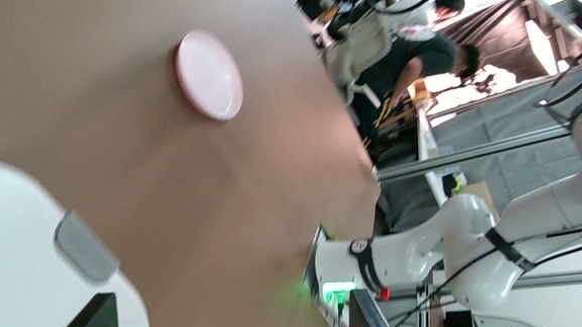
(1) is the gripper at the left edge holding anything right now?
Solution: No, nothing is visible in its grip.
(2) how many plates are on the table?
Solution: There is one plate on the table.
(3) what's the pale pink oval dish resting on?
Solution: It's resting on the brown tabletop.
(4) Determine how far the end effector tips are from the spot at (5, 237).
Solution: 20.7 centimeters
